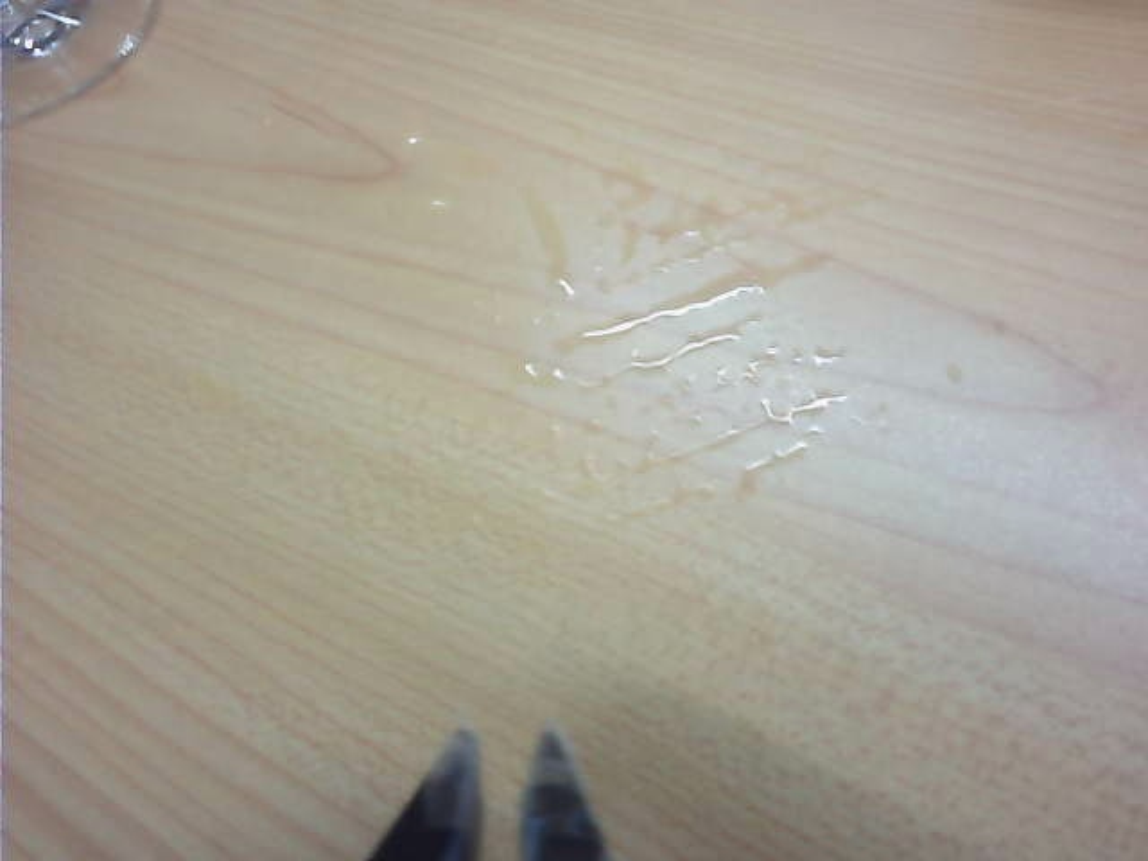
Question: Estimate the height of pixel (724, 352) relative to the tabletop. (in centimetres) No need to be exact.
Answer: Approx. 0 cm.

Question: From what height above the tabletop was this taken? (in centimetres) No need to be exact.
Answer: Approx. 13 cm.

